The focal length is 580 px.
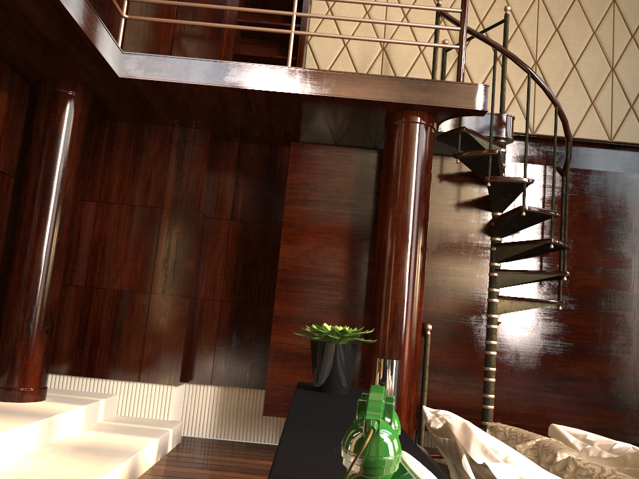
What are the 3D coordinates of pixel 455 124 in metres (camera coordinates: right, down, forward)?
(0.90, -0.76, 3.87)

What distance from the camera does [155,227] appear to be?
4132 mm

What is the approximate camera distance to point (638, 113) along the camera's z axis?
179 inches

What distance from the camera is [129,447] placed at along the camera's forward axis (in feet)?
9.98

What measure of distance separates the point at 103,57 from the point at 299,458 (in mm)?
2960

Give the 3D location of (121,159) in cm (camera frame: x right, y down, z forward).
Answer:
(-142, -57, 420)

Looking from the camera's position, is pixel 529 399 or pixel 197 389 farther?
pixel 197 389

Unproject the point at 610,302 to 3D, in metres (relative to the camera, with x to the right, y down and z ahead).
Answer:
(1.88, 0.41, 3.76)

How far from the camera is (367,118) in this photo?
3742 millimetres

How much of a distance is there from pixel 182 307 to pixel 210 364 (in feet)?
1.61

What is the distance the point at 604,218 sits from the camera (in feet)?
12.6

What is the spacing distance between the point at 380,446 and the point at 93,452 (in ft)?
9.21

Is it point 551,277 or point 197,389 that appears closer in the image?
point 551,277

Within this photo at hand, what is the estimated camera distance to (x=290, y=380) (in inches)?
144

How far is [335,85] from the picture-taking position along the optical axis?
346 cm

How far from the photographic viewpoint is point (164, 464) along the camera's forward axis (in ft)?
10.9

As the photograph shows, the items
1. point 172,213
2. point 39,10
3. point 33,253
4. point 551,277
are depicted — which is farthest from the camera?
point 172,213

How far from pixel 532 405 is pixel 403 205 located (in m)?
1.51

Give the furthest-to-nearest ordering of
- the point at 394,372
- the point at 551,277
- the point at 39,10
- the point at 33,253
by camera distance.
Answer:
the point at 551,277 → the point at 33,253 → the point at 39,10 → the point at 394,372

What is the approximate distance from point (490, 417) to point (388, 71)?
2.66 meters

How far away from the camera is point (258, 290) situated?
4.30 meters

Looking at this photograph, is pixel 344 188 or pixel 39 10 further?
pixel 344 188

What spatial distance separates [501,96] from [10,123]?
3.14 metres
